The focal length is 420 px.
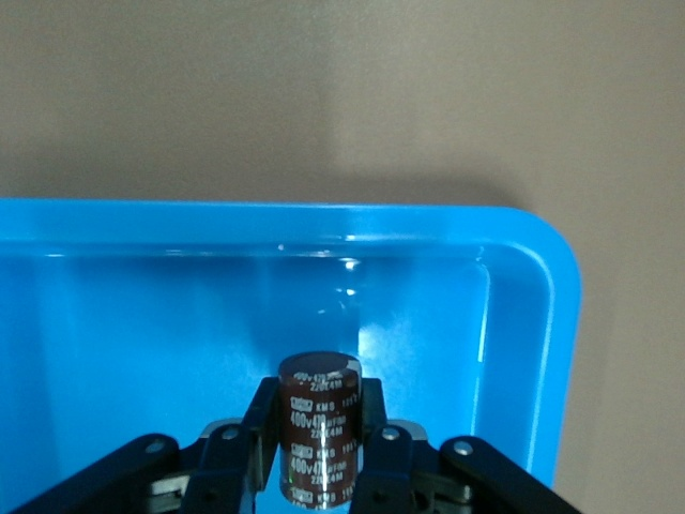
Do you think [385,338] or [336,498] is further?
[385,338]

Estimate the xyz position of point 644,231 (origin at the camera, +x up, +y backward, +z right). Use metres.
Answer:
(0.014, -0.190, 0.138)

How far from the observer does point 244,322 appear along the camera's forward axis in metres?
0.17

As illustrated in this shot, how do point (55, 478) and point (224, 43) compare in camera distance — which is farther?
point (55, 478)

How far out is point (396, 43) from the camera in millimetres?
161

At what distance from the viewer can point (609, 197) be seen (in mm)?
185

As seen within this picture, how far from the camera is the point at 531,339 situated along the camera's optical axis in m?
0.17

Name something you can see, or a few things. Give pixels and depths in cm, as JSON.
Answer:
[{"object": "dark brown electrolytic capacitor", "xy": [320, 427], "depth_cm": 13.2}]

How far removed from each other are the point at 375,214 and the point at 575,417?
0.16 meters

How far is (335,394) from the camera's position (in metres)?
0.13

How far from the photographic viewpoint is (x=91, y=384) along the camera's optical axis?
0.568 feet

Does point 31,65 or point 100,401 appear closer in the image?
point 31,65

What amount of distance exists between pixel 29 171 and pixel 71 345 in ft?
0.23

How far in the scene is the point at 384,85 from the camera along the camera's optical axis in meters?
0.16

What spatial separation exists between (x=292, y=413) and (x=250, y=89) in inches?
4.71

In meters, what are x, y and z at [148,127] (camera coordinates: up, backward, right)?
(0.051, -0.157, -0.076)

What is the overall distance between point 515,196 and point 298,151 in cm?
9.5

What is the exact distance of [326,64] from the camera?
0.16 meters
